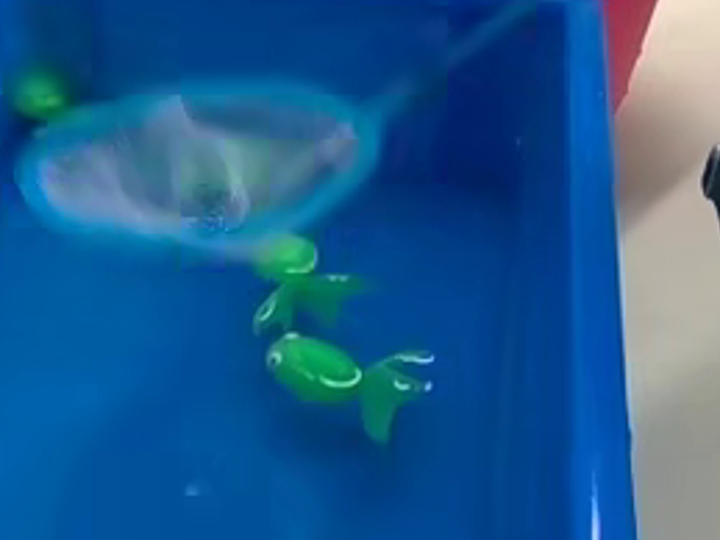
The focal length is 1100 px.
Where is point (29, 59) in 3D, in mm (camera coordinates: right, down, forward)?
(-104, -66, 331)

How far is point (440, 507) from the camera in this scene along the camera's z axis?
244 millimetres

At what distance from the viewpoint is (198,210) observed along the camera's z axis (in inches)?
11.24

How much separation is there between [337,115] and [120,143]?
0.062 metres

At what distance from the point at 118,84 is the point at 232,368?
117 mm

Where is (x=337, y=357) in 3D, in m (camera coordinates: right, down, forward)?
(-0.006, 0.021, 0.260)

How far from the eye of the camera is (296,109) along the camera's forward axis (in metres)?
0.308

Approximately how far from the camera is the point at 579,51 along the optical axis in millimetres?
257

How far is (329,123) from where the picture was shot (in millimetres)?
306

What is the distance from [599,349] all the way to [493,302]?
0.086m

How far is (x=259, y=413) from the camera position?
25.7cm

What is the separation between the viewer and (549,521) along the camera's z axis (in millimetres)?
192

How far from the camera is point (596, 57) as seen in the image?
256 mm

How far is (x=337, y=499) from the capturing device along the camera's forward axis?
0.243m

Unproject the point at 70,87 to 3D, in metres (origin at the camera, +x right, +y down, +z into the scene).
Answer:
(-0.092, -0.058, 0.337)
